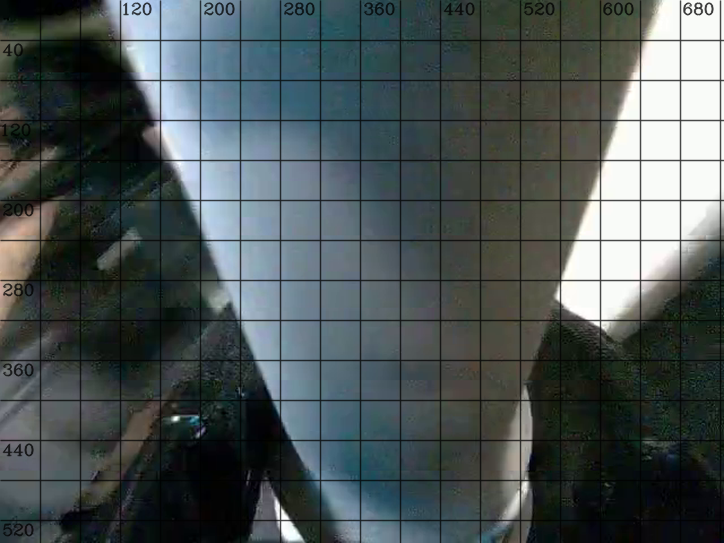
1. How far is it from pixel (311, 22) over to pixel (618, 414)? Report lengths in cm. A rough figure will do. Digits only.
6
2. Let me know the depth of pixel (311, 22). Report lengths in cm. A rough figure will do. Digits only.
4
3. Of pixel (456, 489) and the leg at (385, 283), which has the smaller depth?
leg at (385, 283)
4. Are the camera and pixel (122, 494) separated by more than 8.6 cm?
no
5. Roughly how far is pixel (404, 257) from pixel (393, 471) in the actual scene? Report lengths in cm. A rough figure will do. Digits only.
4
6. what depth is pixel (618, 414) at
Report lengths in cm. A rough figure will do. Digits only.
6
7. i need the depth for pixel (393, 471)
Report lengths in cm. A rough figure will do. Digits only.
7
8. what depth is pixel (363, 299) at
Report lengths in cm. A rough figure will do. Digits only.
5
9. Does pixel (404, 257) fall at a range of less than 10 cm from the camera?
yes
